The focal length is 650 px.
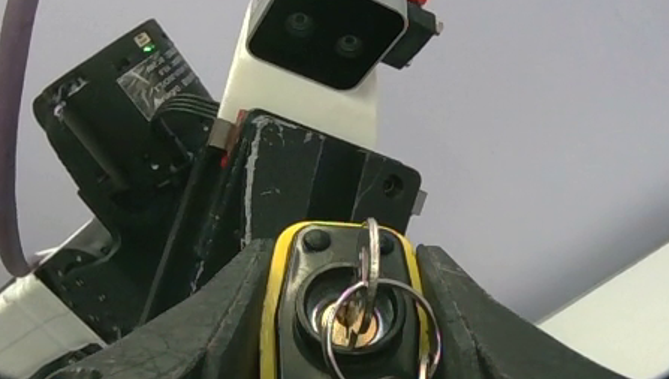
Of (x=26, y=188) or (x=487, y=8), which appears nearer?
(x=26, y=188)

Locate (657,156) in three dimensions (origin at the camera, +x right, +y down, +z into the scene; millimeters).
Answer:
(424, -43, 833)

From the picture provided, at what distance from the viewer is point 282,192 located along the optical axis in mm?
189

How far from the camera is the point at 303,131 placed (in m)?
0.195

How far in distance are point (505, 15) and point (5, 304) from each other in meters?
0.578

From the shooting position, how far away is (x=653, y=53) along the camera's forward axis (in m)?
0.784

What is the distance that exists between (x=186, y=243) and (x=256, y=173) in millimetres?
35

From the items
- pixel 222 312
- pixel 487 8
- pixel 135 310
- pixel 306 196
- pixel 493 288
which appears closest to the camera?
pixel 222 312

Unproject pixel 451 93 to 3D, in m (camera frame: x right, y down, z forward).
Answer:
(0.134, -0.109, 0.736)

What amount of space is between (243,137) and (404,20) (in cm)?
6.2

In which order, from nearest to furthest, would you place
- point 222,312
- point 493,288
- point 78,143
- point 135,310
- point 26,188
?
point 222,312 → point 78,143 → point 135,310 → point 26,188 → point 493,288

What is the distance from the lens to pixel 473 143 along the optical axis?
0.762m

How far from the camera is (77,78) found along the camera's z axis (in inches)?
10.32

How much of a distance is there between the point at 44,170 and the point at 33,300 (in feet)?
1.080

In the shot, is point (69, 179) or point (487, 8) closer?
point (69, 179)

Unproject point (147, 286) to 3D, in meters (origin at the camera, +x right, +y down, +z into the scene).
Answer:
(-0.086, 0.045, 0.305)

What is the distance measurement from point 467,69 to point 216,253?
0.594 metres

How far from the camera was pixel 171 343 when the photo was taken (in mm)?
90

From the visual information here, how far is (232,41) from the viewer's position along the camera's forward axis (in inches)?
26.01

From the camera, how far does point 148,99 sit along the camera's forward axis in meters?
0.277

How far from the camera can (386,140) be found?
28.90 inches

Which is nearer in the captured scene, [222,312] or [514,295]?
[222,312]

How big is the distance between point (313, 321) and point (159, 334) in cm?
3.0
